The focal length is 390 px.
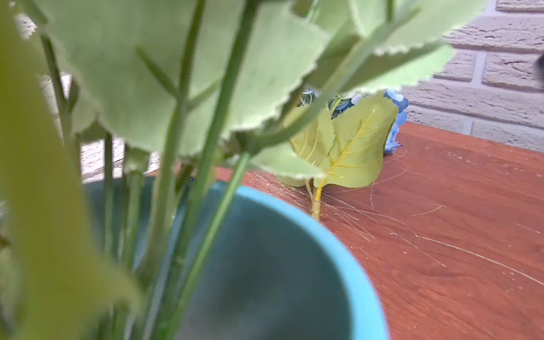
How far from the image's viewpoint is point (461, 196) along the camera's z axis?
1.732 feet

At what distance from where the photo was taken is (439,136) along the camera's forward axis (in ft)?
2.227

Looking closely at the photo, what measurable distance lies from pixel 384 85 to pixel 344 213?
0.395 meters

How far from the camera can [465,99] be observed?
2.274 feet

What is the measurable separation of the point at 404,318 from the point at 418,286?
0.043 metres

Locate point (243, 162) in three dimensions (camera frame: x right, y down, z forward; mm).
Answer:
(-7, -1, 88)

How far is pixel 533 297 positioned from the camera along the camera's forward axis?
1.287ft

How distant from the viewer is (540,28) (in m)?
0.611

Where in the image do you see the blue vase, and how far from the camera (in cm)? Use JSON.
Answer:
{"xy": [361, 322], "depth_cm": 7.7}

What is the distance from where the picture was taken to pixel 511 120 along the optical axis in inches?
26.10

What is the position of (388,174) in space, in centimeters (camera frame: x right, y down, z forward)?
(14.0, 0.6, 57.0)

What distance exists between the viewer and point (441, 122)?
28.55 inches

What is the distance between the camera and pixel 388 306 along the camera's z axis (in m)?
0.366
